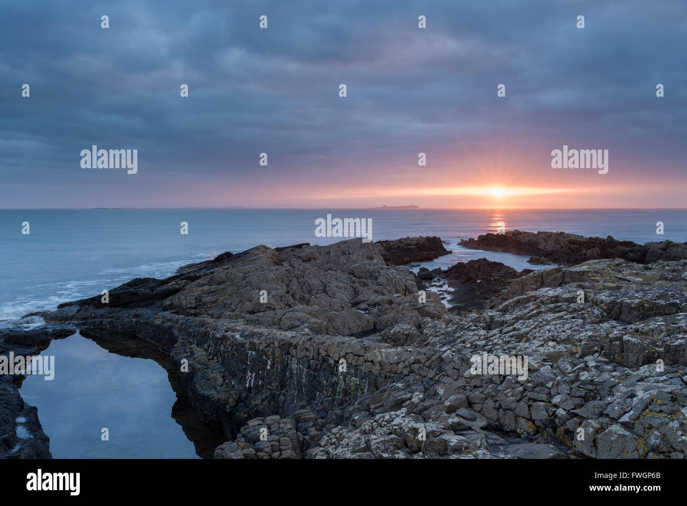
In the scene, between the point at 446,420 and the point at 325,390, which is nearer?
the point at 446,420

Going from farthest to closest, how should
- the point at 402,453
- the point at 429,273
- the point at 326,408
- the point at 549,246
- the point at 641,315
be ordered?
the point at 549,246, the point at 429,273, the point at 326,408, the point at 641,315, the point at 402,453

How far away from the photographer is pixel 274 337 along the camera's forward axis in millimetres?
17422

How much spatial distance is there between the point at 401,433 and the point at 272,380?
9.01 m

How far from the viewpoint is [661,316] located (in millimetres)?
9883

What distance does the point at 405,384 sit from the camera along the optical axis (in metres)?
11.7

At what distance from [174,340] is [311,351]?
1366cm

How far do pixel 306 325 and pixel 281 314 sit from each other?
2.88 m

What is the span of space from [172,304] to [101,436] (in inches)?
613

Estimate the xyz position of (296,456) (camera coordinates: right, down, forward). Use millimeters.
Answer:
(-1185, 5157, 10234)

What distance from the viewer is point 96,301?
1361 inches

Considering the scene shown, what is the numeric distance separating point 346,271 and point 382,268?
3241mm

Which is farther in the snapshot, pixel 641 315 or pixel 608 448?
pixel 641 315

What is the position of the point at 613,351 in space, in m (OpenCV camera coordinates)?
(6.17, 2.26, 9.24)

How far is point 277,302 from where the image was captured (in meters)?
26.1

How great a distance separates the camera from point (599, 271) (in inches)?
596

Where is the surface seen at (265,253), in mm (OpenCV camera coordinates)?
(-7410, 50, 38125)

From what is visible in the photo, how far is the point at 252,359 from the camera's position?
17.8 metres

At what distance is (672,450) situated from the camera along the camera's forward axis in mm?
6395

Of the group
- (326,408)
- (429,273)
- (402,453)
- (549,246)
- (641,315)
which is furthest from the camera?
(549,246)

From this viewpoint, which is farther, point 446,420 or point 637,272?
point 637,272

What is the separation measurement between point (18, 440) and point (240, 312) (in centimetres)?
1254
